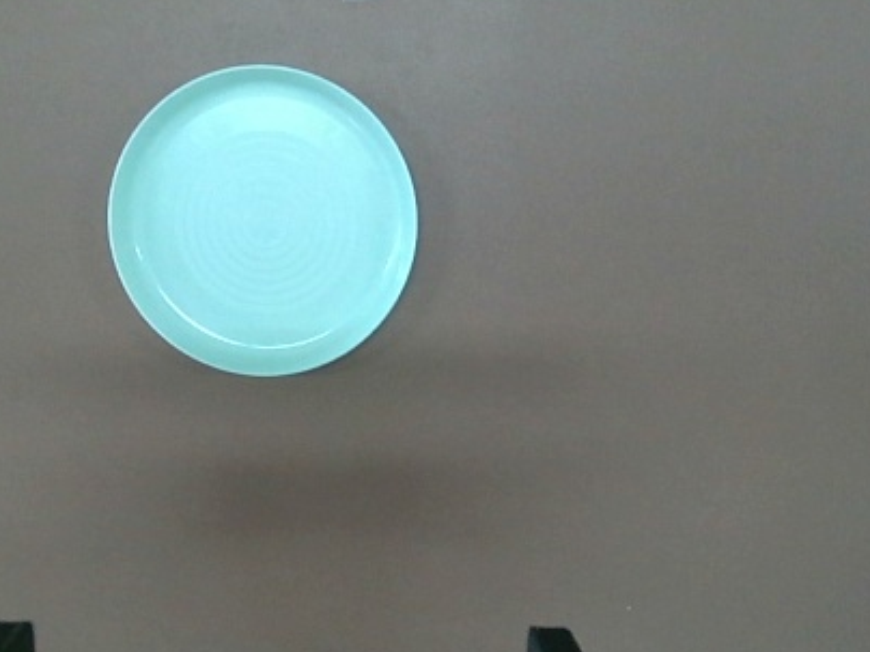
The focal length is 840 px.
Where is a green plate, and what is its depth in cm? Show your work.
Location: (259, 192)
Edge pixels: (262, 65), (262, 375)
Size in pixels = 375 - 65 = 310 px
Physical size: about 18.5 cm
Depth = focal length * physical size / size in pixels = 840 * 18.5 / 310 = 50.1 cm
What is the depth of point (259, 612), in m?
0.56
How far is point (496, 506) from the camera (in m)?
0.54
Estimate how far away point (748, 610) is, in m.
0.55
